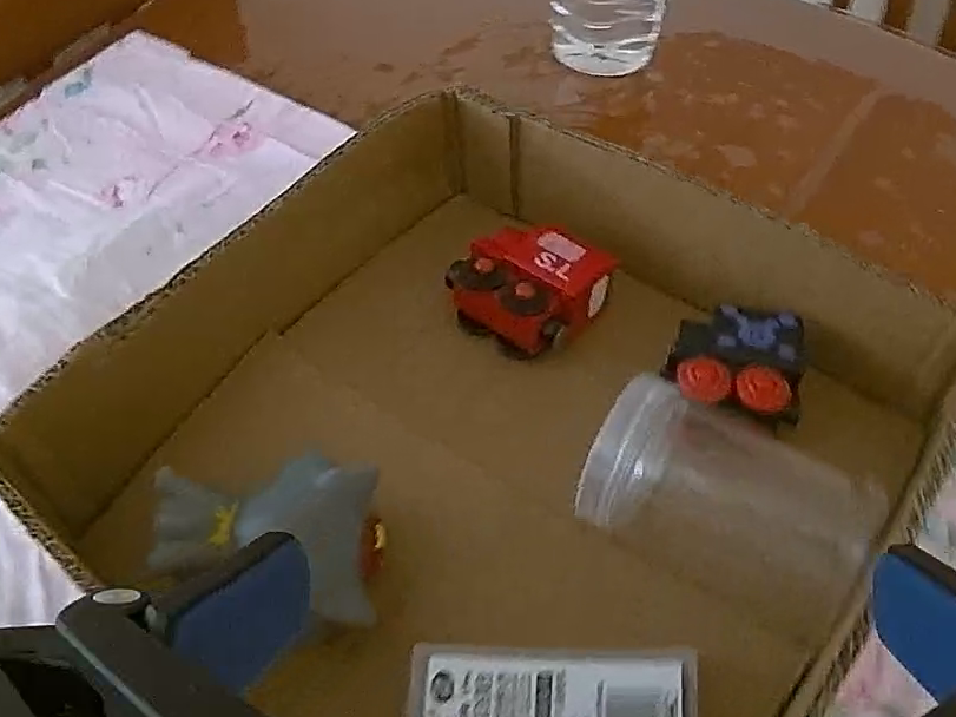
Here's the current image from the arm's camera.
In the camera image, the dark blue toy car seen at column 742, row 361 is absent from which side of the red toy car seen at column 532, row 287: left or right?
left
Would the part of the box seen at column 186, row 337 survive a crop that discards the right half of the image?
yes
Which side of the dark blue toy car seen at column 742, row 361, right or left from the camera's view, is nearer to the red toy car seen at column 532, row 287 for a hand to reach in?
left
